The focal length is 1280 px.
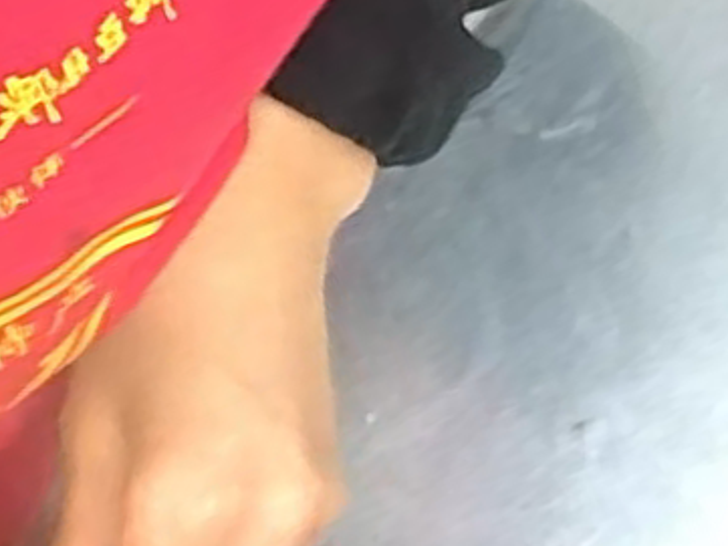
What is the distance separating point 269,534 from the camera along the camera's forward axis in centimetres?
32.0

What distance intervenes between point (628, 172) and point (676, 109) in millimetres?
34

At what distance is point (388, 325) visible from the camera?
460 millimetres

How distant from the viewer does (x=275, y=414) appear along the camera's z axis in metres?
0.325

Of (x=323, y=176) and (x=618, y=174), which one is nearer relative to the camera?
(x=323, y=176)

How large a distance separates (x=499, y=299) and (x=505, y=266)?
0.013m

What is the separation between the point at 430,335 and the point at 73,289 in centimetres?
22.1

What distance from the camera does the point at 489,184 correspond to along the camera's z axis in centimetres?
47.6

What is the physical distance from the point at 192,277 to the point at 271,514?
61 mm

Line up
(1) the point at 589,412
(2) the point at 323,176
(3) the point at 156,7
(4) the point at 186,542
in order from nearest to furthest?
(3) the point at 156,7, (4) the point at 186,542, (2) the point at 323,176, (1) the point at 589,412

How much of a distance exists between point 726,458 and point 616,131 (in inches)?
5.06

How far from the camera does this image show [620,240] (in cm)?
45.7

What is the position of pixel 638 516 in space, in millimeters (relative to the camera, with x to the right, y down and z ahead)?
(91, 81, 422)

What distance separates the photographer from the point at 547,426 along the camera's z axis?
17.20 inches

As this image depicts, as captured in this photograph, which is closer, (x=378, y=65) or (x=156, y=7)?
(x=156, y=7)

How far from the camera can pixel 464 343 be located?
1.487 feet

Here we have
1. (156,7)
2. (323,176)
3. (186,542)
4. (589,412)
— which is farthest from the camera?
(589,412)

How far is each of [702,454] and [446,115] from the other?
0.155m

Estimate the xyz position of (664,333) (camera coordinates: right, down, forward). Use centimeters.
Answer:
(10.4, 2.1, 43.9)

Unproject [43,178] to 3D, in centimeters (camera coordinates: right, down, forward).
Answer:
(-5.1, -1.5, 21.5)

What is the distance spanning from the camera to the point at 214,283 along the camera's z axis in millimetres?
327

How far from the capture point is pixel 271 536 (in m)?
0.320
